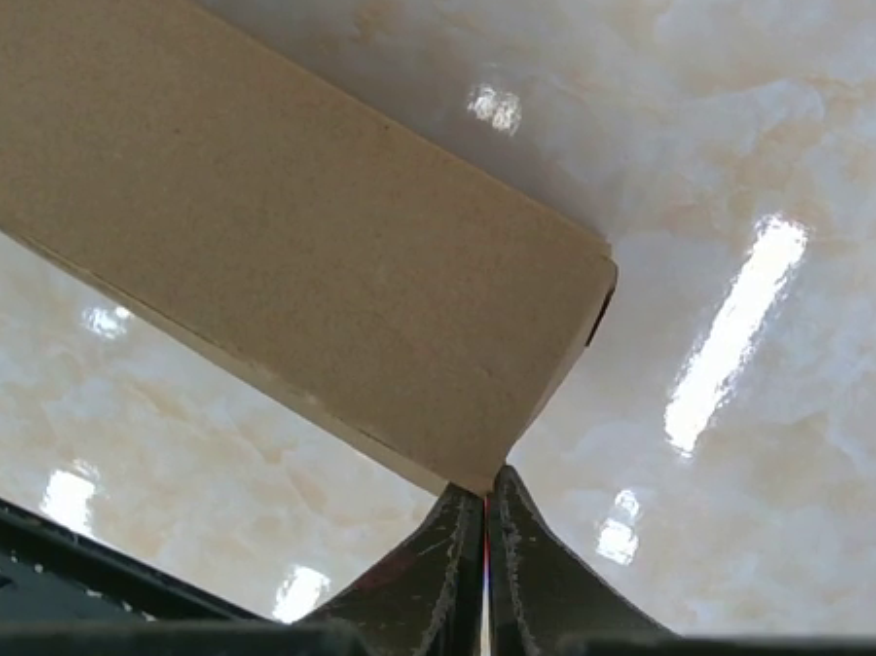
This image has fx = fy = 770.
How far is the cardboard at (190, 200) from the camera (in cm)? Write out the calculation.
True size ≈ 5.7 cm
Edge pixels: (129, 306), (275, 56)
Apparent size = sqrt((275 - 129)^2 + (306 - 56)^2) = 290 px
Distance from the camera = focal length * true size / apparent size = 770 * 5.7 / 290 = 15.1 cm
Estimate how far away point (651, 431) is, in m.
0.248
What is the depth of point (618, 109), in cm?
22.0
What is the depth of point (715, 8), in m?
0.210
